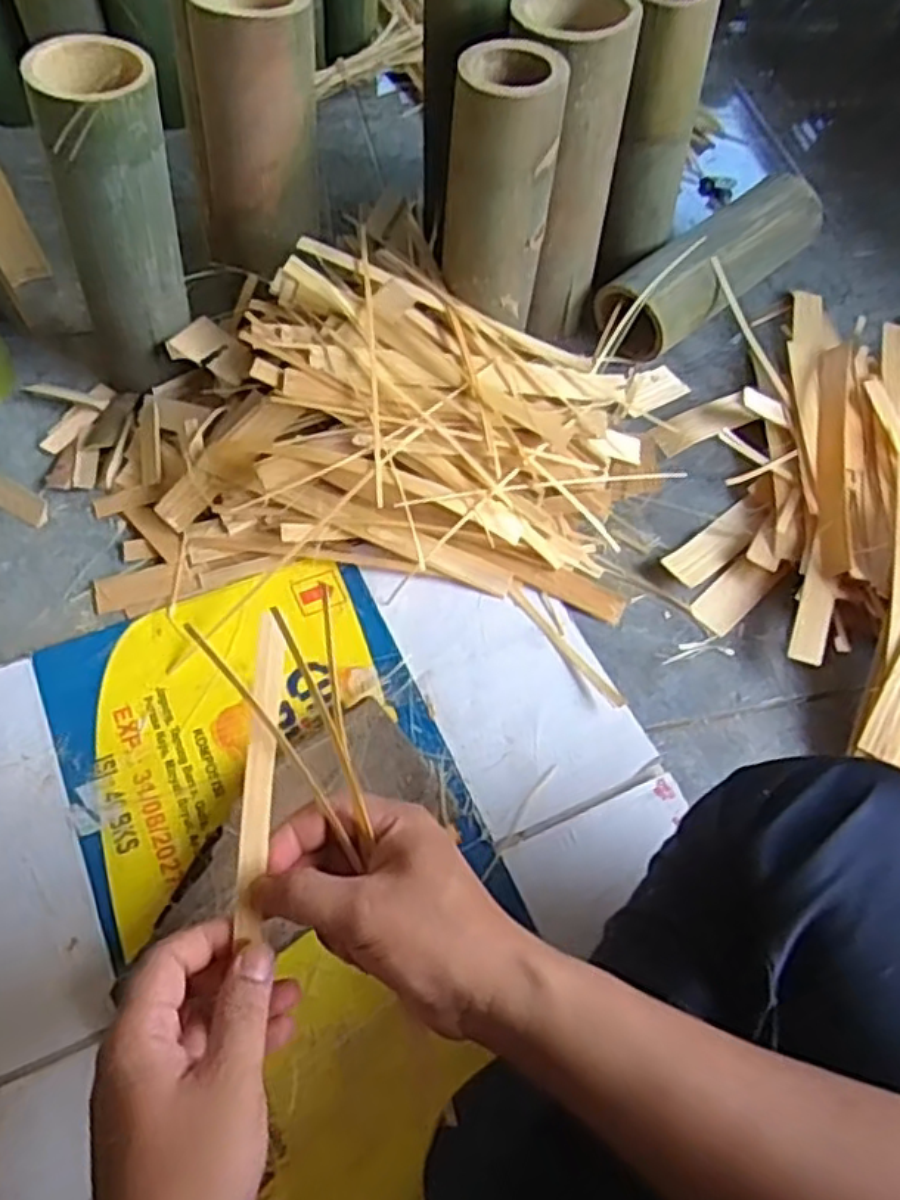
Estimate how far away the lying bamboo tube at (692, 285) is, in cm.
87.2
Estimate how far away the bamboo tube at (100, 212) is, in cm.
68.3
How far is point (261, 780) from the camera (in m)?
0.409
